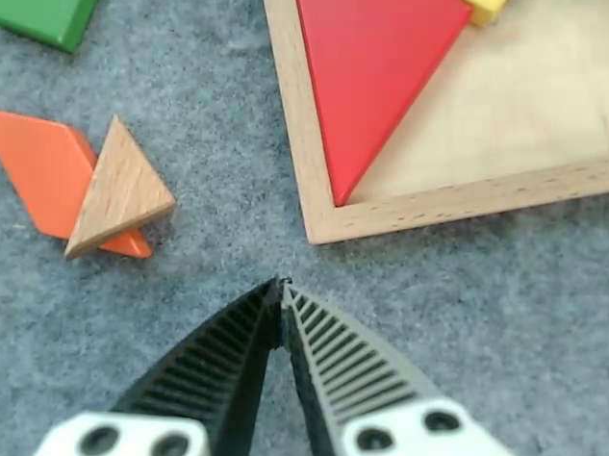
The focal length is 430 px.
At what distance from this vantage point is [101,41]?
147 millimetres

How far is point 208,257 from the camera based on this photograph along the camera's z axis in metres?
0.139

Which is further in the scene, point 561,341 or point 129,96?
point 129,96

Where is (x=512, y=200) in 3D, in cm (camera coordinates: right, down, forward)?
(5.7, -0.7, 11.9)

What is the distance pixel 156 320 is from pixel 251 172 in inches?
2.23

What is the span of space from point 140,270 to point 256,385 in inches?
2.32

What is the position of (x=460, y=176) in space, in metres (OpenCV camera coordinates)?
(0.046, -0.015, 0.128)

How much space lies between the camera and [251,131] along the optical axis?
0.456 ft

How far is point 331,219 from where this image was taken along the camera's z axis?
0.125 m

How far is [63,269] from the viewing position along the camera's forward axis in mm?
145

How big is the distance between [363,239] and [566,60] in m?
0.078

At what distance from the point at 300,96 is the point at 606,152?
8.8cm

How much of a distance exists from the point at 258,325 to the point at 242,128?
6.5cm

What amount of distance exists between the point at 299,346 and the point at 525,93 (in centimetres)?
9.7

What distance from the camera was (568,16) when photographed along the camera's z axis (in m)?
0.126

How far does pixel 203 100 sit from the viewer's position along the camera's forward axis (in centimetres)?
14.2

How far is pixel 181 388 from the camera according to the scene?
0.087 metres

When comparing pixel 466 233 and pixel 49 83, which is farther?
pixel 49 83

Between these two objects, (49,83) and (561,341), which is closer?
(561,341)

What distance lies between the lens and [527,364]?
124mm

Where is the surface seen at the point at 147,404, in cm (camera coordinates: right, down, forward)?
(-3.0, 3.3, 8.2)
